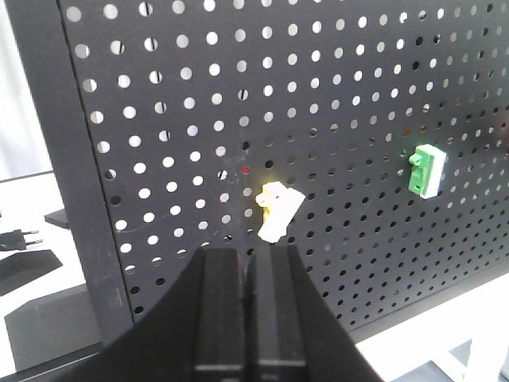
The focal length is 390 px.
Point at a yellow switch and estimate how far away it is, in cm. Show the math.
Location: (278, 208)
Edge pixels: (260, 236), (285, 187)
Size in the image = sqrt((285 - 260)**2 + (236 - 187)**2) = 55 px
True size ~ 3.6 cm
Depth = focal length * true size / size in the image = 390 * 3.6 / 55 = 25.5 cm
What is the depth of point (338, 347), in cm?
7.1
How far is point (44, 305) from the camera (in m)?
0.30
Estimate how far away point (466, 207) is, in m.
0.35
